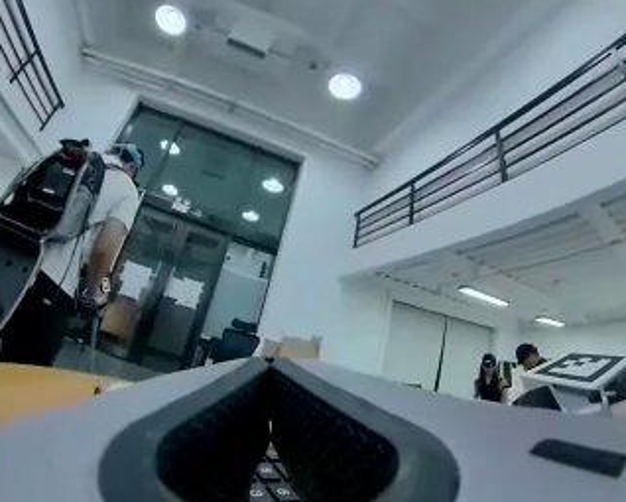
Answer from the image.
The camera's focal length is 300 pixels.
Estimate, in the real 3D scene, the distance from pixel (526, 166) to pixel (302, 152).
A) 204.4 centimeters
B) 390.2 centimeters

B) 390.2 centimeters

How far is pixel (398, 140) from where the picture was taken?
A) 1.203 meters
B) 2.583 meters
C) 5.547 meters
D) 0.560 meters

C) 5.547 meters

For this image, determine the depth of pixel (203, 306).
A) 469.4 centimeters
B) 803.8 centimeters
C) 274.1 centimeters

A) 469.4 centimeters

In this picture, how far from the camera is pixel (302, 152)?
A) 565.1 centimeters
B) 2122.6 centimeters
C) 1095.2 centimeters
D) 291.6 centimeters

A) 565.1 centimeters

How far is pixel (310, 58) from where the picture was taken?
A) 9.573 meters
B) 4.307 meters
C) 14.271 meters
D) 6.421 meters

B) 4.307 meters

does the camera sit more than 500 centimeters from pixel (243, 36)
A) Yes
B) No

B) No

